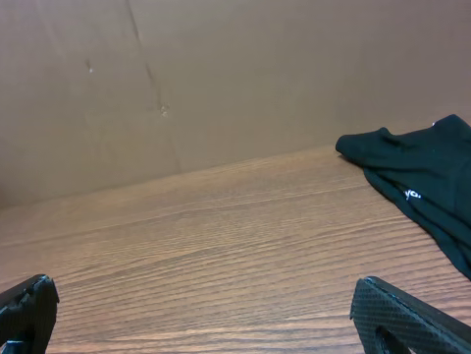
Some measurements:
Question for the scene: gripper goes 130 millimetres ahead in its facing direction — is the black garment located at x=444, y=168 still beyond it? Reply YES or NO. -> YES
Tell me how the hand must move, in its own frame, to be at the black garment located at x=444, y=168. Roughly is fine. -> 303 millimetres right, 88 millimetres down and 299 millimetres forward
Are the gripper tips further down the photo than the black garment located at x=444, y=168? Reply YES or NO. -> YES
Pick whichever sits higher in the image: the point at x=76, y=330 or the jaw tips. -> the jaw tips
